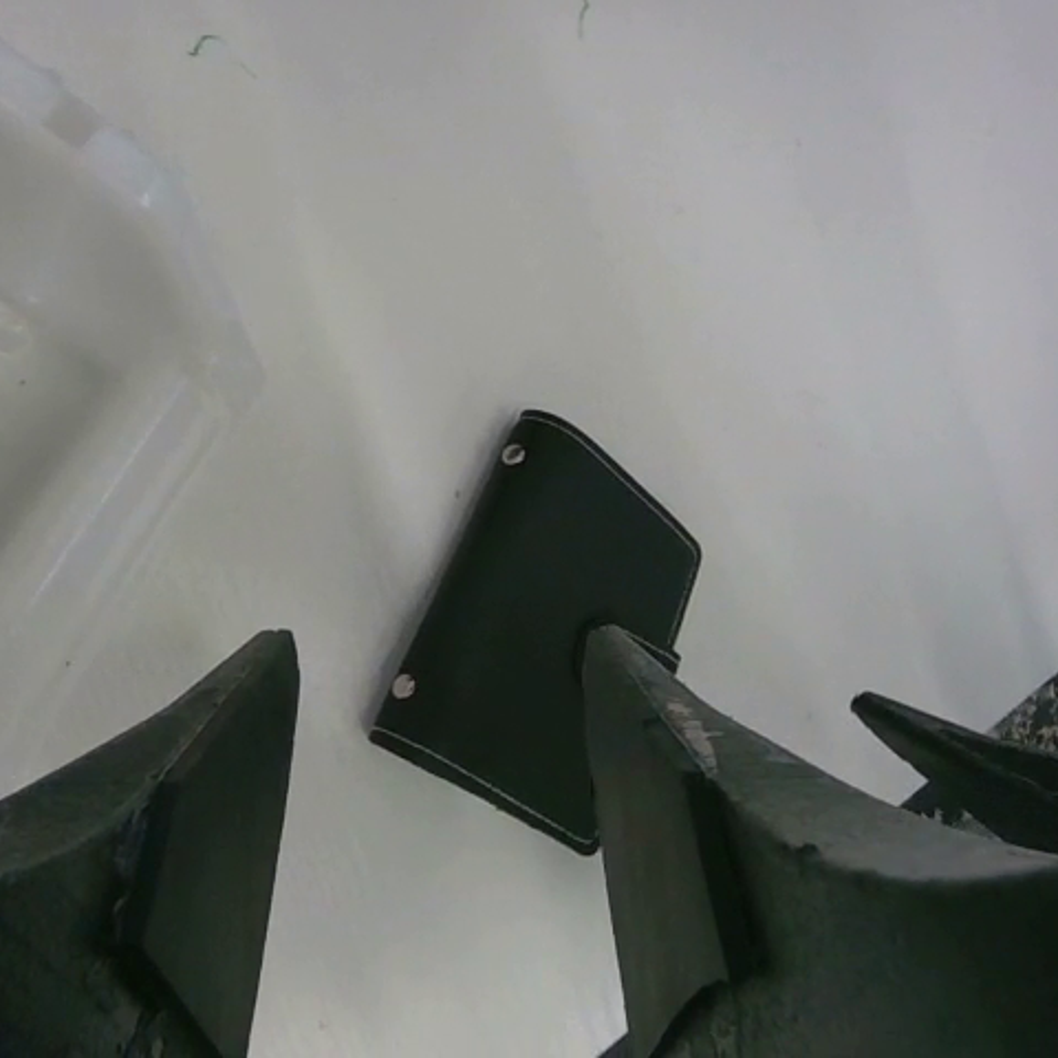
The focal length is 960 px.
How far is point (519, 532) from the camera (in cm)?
26.6
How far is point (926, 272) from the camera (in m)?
0.400
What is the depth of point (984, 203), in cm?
42.7
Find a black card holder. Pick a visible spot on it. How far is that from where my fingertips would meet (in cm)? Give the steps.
Where the fingertips would meet: pixel (438, 651), depth: about 14.9 cm
Black card holder: pixel (576, 560), depth: about 27.4 cm
Ahead = object depth - fingertip depth = 27.4 - 14.9 = 12.5 cm
Right of the fingertips: about 3.8 cm
Down from the fingertips: about -1.0 cm
Straight-line distance = sqrt(ahead^2 + right^2 + down^2) = sqrt(12.5^2 + 3.8^2 + (-1.0)^2) = 13.1 cm
